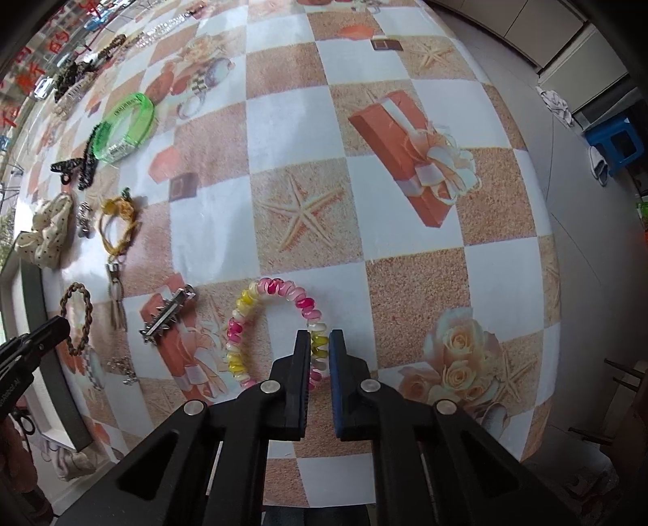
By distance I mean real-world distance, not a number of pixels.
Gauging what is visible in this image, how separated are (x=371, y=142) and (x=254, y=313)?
132 mm

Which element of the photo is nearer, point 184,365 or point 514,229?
point 514,229

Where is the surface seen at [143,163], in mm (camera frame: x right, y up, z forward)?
(-147, 95, 156)

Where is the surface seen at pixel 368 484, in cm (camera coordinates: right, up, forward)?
(3.9, -16.2, 14.0)

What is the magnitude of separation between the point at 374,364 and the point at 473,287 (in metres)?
0.079

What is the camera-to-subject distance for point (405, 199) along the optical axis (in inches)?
5.53

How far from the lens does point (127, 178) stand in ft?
0.516

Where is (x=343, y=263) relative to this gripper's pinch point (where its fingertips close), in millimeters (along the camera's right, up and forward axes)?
(14, 44, 15)

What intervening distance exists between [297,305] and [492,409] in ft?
0.523

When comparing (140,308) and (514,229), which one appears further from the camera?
(140,308)

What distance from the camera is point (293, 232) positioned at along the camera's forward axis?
0.481 feet

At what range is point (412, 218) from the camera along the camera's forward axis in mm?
140

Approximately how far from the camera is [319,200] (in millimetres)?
145

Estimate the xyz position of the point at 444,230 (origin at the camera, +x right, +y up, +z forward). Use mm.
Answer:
(78, 28, 137)

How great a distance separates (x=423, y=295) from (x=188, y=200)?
0.550 feet

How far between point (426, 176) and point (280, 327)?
132 millimetres

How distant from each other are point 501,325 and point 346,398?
12.7 cm

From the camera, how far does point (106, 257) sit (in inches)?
6.25

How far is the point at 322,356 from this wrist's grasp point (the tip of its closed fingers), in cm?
0.8

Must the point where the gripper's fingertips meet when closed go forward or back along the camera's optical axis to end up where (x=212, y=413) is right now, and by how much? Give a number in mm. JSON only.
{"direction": "back", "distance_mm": 67}

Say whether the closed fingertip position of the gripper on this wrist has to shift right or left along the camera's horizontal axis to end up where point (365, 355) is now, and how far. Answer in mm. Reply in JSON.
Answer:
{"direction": "right", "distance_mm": 28}

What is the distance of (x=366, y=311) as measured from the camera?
0.143m

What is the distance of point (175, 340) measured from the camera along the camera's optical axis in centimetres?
15.3

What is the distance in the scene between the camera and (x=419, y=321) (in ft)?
0.457
